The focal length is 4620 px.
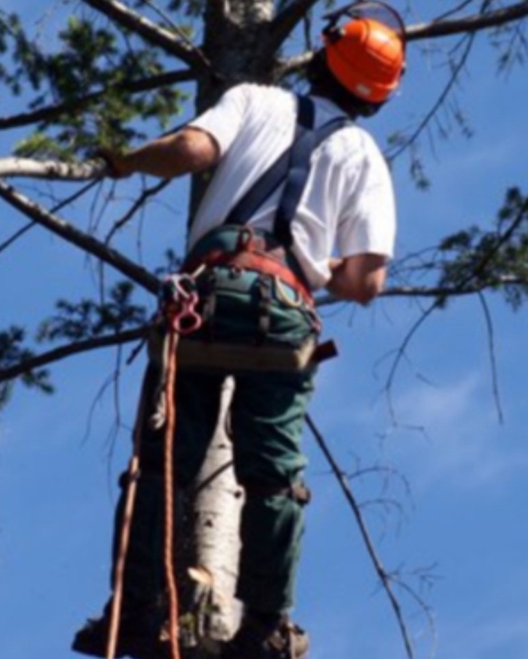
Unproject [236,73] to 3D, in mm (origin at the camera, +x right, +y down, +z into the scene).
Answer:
(-107, -976, 17631)

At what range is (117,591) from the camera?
538 inches

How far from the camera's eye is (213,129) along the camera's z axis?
46.7 feet

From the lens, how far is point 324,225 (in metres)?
14.4

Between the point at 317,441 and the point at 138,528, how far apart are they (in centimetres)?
474

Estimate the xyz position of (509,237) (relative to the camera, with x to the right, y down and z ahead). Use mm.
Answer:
(1048, -391, 19709)

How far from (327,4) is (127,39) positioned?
1.31 metres

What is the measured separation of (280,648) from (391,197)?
4.84ft

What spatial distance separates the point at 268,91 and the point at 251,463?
1.23 meters

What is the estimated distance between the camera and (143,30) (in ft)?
59.9

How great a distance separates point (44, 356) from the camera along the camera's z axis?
1898 cm

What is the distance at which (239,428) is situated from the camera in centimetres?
1429

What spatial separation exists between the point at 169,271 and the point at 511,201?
5.14 ft

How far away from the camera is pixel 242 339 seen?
46.1ft

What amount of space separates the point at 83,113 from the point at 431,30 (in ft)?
5.24

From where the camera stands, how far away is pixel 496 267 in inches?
771

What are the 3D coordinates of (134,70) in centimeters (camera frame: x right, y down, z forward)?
(-57, -113, 2022)

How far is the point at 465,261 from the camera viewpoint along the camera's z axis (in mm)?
19631
